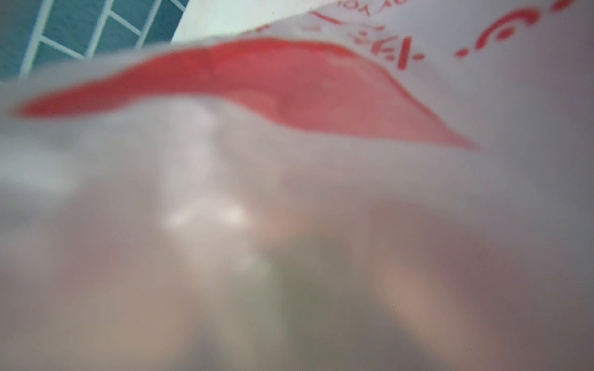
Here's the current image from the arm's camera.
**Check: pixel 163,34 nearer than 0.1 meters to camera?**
No.

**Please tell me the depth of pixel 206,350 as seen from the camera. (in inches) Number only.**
2.6

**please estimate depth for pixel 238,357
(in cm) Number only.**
8.3

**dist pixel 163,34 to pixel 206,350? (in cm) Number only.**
38.2

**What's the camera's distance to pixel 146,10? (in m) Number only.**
0.270

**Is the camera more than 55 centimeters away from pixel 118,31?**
No.

